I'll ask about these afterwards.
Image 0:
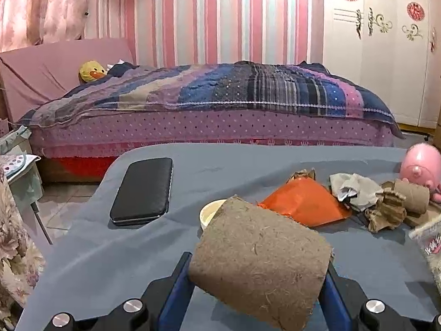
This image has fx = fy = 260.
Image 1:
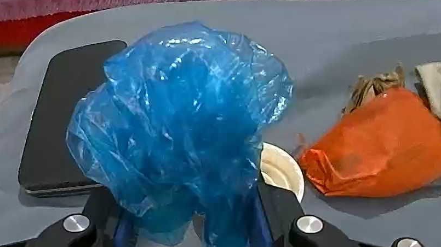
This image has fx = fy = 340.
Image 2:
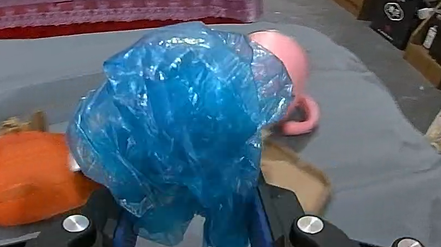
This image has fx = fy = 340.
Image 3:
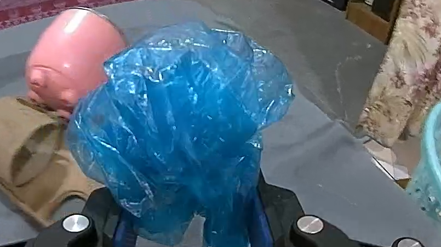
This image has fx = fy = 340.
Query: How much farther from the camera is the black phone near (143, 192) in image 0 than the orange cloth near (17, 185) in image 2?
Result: 13.7 centimeters
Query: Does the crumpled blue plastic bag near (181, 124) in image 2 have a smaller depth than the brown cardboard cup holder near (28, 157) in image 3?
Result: yes
